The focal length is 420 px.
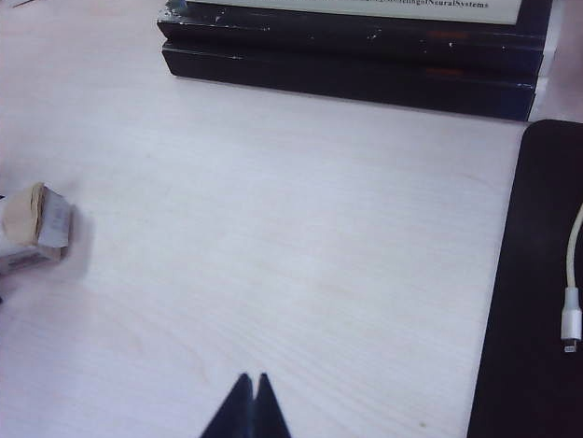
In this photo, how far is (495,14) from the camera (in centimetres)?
26.1

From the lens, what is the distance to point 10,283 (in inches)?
12.64

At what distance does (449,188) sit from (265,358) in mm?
158

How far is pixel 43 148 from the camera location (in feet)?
1.266

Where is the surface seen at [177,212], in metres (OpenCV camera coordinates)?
(-0.085, -0.005, 0.317)

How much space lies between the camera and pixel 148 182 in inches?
13.32

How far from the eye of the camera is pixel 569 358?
0.211 metres

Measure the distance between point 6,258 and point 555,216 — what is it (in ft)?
1.181

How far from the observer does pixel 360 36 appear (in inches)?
11.60

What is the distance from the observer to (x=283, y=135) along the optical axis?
1.081ft

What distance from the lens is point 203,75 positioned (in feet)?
1.219

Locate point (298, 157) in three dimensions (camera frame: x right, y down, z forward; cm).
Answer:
(0.6, -4.6, 31.6)

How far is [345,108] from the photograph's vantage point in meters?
0.328

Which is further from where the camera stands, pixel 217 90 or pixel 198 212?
pixel 217 90

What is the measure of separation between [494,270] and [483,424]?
8.3 centimetres

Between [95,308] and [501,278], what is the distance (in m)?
0.259

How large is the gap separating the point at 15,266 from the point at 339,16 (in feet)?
0.978

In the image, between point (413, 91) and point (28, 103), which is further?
point (28, 103)

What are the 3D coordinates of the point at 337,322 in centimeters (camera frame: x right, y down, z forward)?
(2.7, 6.1, 25.1)

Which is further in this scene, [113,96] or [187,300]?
[113,96]

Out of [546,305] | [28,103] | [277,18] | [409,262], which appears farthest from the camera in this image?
[28,103]

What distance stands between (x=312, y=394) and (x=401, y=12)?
249mm

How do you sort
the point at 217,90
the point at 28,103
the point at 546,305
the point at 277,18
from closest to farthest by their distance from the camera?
1. the point at 546,305
2. the point at 277,18
3. the point at 217,90
4. the point at 28,103
